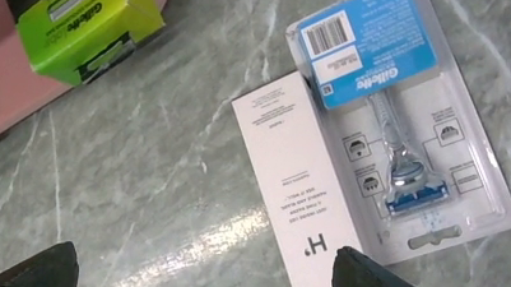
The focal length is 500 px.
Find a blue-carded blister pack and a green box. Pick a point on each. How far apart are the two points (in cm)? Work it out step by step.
Blue-carded blister pack: pixel (368, 44), depth ≈ 35.1 cm
Green box: pixel (83, 7), depth ≈ 37.2 cm
Offset in the image plane ≈ 20.9 cm
Depth offset = 37.2 - 35.1 = 2.1 cm
Distance = sqrt(offset in the image plane^2 + depth offset^2) = sqrt(20.9^2 + 2.1^2) = 21.0 cm
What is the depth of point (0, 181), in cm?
50.7
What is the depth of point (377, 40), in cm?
34.8
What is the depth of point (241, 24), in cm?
41.1
